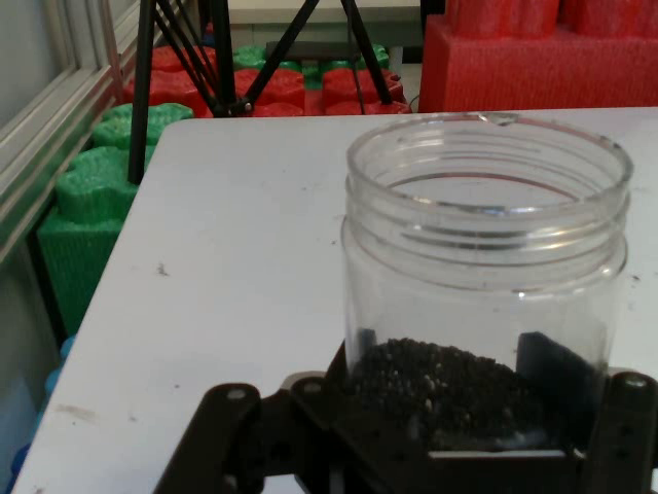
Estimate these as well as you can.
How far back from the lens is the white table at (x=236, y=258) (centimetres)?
Approx. 44.4 cm
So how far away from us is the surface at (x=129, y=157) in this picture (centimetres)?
Approx. 65.7 cm
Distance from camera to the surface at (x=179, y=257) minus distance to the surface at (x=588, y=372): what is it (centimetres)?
Approx. 31.9 cm
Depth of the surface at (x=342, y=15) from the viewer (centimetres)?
Approx. 116.3 cm
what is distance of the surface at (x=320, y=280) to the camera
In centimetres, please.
Approx. 42.1 cm
